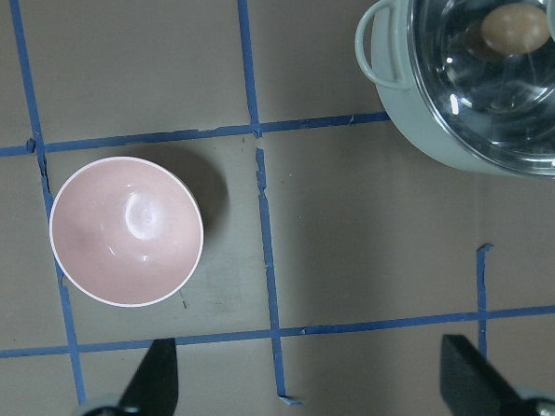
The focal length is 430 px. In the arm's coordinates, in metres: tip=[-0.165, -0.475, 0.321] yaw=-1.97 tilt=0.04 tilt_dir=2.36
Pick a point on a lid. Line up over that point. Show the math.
Lid: pixel (490, 68)
Where the gripper would land: (288, 203)
Error right in the image: about 0.191 m
Error up in the image: about 0.137 m
Image right, in the arm's axes = (cos(yaw), sin(yaw)) = (cos(-1.97), sin(-1.97)) = (-0.389, -0.921)
Image up, in the arm's axes = (-sin(yaw), cos(yaw)) = (0.921, -0.389)
Move = error right * image right + error up * image up = 0.191 * (-0.389, -0.921) + 0.137 * (0.921, -0.389) = (0.052, -0.229) m
New position = tip + move = (-0.165, -0.475) + (0.052, -0.229) = (-0.113, -0.704) m
Distance to move = sqrt(0.052^2 + (-0.229)^2) = 0.235 m
Lined up before moving (within 0.02 m)? 0.235 >= 0.02, so no
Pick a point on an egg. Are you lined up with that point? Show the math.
Egg: pixel (515, 28)
Where the gripper would land: (288, 203)
Error right in the image: about 0.193 m
Error up in the image: about 0.165 m
Image right, in the arm's axes = (cos(yaw), sin(yaw)) = (cos(-1.97), sin(-1.97)) = (-0.389, -0.921)
Image up, in the arm's axes = (-sin(yaw), cos(yaw)) = (0.921, -0.389)
Move = error right * image right + error up * image up = 0.193 * (-0.389, -0.921) + 0.165 * (0.921, -0.389) = (0.077, -0.242) m
New position = tip + move = (-0.165, -0.475) + (0.077, -0.242) = (-0.088, -0.717) m
Distance to move = sqrt(0.077^2 + (-0.242)^2) = 0.254 m
Lined up (within 0.02 m)? 0.254 >= 0.02, so no
